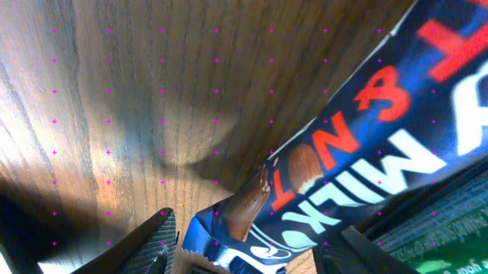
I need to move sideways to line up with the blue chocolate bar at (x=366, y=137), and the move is 1 inch to the right.
